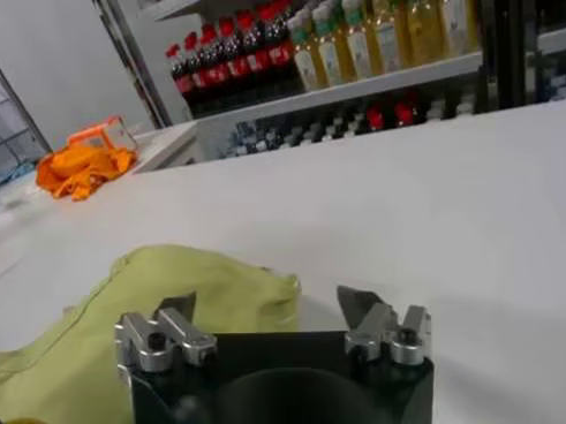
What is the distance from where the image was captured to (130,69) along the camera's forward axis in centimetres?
113.5

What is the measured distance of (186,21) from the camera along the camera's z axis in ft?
5.356

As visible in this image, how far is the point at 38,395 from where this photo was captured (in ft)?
0.870

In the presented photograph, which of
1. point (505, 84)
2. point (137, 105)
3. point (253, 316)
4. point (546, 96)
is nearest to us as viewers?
point (253, 316)

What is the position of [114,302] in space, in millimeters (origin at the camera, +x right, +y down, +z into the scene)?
(-154, 82, 338)

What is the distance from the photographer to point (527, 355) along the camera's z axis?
219mm

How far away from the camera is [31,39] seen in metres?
2.253

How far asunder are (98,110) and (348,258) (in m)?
2.411

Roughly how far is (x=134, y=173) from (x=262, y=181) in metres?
0.407

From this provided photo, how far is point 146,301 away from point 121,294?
34mm

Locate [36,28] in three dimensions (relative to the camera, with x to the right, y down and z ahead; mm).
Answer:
(-1470, -1094, 2183)

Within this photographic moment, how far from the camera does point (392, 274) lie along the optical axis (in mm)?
303

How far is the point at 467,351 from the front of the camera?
9.12 inches

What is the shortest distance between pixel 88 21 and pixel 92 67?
0.808ft

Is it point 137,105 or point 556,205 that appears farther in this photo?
point 137,105

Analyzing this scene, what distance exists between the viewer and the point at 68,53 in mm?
2175

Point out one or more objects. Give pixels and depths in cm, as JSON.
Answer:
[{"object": "green cloth", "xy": [83, 355], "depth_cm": 28.5}]

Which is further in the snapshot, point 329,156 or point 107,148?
point 107,148
